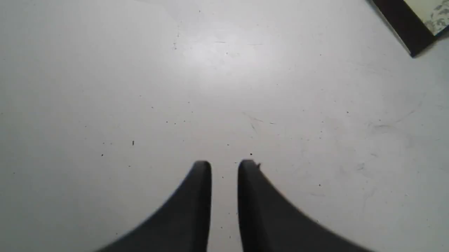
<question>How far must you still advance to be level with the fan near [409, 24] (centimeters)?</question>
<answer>Something like 22.8 cm.</answer>
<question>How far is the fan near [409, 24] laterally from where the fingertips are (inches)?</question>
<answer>7.6 in to the right, roughly.</answer>
